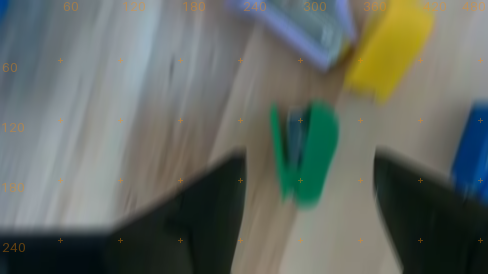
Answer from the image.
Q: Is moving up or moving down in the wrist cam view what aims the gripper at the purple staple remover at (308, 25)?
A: up
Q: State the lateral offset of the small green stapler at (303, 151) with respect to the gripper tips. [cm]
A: 0.2 cm left
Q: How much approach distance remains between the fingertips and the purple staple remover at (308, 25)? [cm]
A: around 2.7 cm
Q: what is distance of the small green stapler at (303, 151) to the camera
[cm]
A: around 12.2 cm
